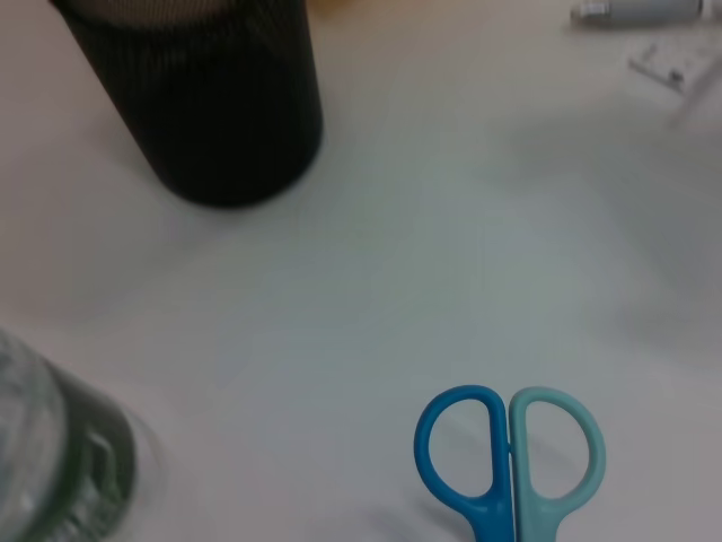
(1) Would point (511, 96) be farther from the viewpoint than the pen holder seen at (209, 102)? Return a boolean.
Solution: true
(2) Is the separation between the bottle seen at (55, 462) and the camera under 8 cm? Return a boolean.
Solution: false
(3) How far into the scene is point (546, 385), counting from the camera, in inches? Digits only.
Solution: 10.3
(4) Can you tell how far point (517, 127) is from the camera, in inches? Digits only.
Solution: 12.2
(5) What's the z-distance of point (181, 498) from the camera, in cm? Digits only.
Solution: 25.3
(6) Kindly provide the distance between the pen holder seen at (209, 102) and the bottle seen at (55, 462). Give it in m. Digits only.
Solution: 0.118
